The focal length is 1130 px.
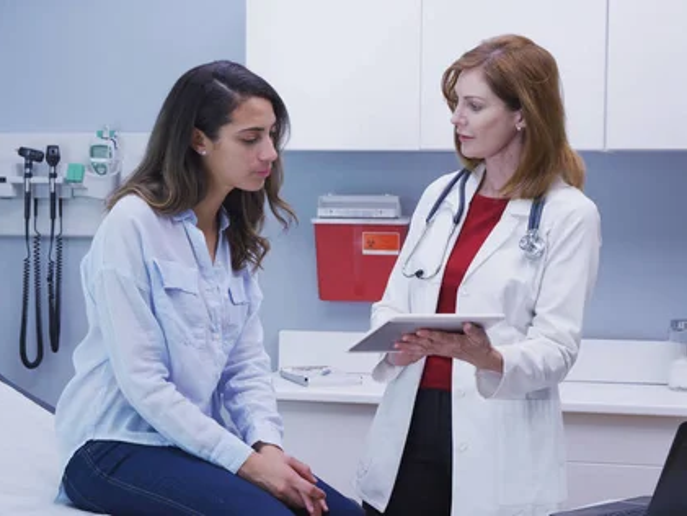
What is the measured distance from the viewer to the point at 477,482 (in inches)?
80.5

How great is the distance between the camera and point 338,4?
3010 mm

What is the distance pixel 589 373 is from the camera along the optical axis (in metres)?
3.20

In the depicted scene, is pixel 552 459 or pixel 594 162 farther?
pixel 594 162

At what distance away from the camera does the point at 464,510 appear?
2.05 m

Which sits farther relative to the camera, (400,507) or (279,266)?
(279,266)

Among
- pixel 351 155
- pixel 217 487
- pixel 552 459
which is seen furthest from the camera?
pixel 351 155

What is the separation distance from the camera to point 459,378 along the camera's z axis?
6.87 ft

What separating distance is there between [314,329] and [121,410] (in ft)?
5.09

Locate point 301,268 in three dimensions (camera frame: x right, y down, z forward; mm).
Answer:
(-128, 32, 3412)

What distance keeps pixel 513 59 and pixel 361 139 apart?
0.94 meters

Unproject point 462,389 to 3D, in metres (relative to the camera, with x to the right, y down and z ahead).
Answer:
(0.22, 0.24, 2.08)

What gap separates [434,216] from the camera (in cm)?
225

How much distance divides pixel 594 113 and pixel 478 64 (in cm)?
85

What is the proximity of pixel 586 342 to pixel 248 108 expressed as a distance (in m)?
1.57

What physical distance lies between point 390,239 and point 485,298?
1135 millimetres

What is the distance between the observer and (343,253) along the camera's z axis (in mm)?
3251

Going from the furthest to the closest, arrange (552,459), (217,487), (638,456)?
(638,456)
(552,459)
(217,487)

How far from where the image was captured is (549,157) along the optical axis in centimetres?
213

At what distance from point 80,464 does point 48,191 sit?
1784mm

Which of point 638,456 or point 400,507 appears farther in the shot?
point 638,456

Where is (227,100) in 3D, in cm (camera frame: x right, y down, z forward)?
(-20, -27, 197)

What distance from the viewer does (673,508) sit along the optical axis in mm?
1675
